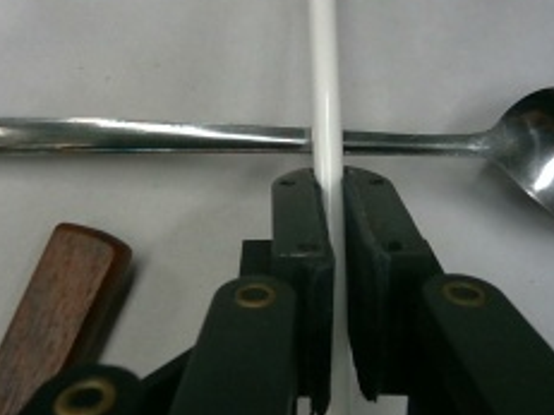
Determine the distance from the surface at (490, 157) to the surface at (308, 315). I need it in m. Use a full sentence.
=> Going straight from the surface at (490, 157) to the surface at (308, 315) covers 0.064 metres.
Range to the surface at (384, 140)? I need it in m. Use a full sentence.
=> The camera is separated from the surface at (384, 140) by 0.104 metres.
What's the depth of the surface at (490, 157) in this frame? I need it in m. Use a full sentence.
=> Along the camera's viewing axis, the surface at (490, 157) is 0.114 metres out.
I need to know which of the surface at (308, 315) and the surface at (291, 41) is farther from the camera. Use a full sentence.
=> Of the surface at (308, 315) and the surface at (291, 41), the one sitting further away is the surface at (291, 41).
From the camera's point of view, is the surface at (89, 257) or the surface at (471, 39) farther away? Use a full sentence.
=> Ranking the surface at (471, 39) and the surface at (89, 257) by depth, the farther comes out as the surface at (471, 39).
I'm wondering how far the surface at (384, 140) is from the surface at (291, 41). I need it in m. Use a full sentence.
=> The straight-line distance between the surface at (291, 41) and the surface at (384, 140) is 0.046 metres.
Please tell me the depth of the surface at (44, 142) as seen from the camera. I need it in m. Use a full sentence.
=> The range from the camera to the surface at (44, 142) is 0.120 metres.
